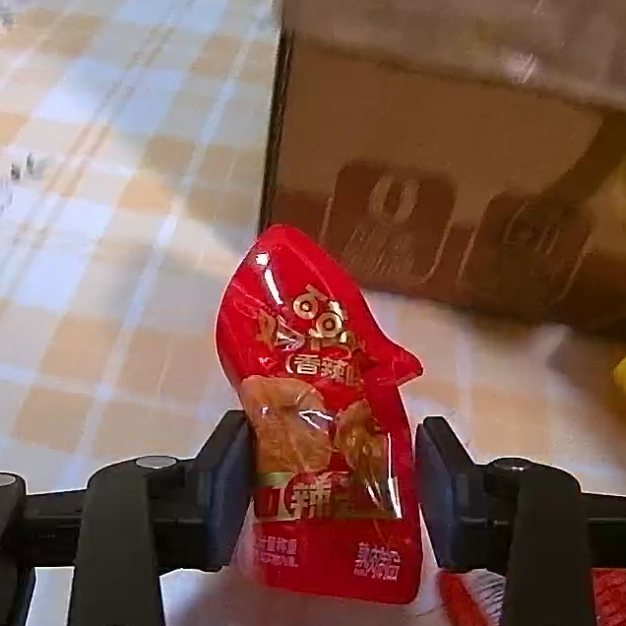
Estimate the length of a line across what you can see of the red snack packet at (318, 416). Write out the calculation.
Actual size: about 7.5 cm
Edges: (318, 246), (318, 593)
Size in the image = 593 - 246 = 347 px
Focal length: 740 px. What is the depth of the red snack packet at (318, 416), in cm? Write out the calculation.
Distance = focal length * actual size / size in the image = 740 * 7.5 / 347 = 16.0 cm
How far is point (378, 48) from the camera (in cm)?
18.3
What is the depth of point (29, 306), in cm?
21.5
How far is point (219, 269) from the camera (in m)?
0.24
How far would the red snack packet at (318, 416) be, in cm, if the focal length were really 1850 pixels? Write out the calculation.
Distance = focal length * actual size / size in the image = 1850 * 7.5 / 347 = 40.0 cm
